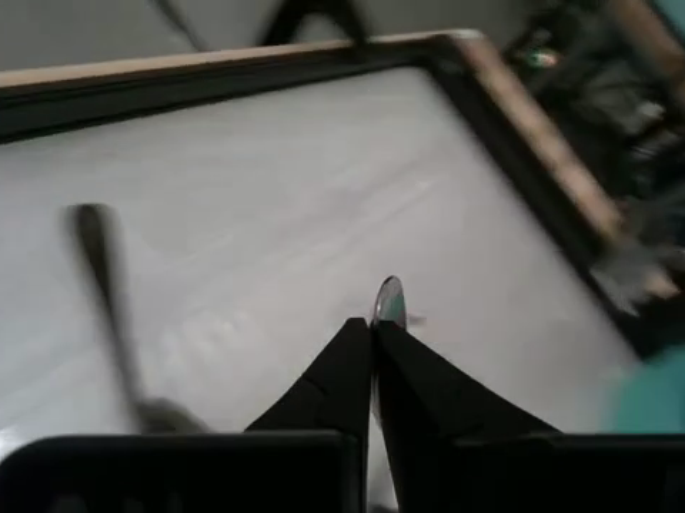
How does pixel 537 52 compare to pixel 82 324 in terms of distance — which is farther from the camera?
pixel 537 52

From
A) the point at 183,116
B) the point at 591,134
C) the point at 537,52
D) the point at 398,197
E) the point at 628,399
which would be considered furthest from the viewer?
the point at 591,134

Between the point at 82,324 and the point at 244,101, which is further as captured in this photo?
the point at 244,101

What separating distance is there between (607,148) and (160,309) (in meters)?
2.780

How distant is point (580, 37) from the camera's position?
1570mm

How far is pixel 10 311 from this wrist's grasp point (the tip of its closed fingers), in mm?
169

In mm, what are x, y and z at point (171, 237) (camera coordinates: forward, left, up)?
(246, 92, 10)

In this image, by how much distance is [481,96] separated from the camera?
1.671ft

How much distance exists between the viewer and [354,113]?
15.14 inches

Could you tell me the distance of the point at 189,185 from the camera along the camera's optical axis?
0.266 metres

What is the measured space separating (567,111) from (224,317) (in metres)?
2.629

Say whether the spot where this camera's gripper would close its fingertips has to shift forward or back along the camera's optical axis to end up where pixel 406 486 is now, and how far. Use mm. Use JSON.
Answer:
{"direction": "back", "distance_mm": 31}

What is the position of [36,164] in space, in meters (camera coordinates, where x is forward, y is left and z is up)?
(0.223, 0.152, 0.046)

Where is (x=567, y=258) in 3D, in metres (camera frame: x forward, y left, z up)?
(0.465, -0.223, -0.002)

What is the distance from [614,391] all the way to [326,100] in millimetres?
351

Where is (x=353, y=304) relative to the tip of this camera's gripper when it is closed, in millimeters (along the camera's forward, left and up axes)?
(183, 0, -10)

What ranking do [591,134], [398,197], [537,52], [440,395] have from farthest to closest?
[591,134]
[537,52]
[398,197]
[440,395]

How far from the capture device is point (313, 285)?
0.283 meters

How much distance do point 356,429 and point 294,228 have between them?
24.2 cm

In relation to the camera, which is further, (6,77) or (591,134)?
(591,134)

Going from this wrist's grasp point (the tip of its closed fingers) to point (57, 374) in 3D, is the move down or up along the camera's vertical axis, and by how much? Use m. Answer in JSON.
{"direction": "down", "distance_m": 0.030}

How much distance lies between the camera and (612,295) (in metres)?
0.452

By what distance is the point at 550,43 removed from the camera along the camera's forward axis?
2.077 meters

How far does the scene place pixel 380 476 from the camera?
9.71 inches

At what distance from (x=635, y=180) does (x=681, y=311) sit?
2.408m

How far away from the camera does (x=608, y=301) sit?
455 millimetres
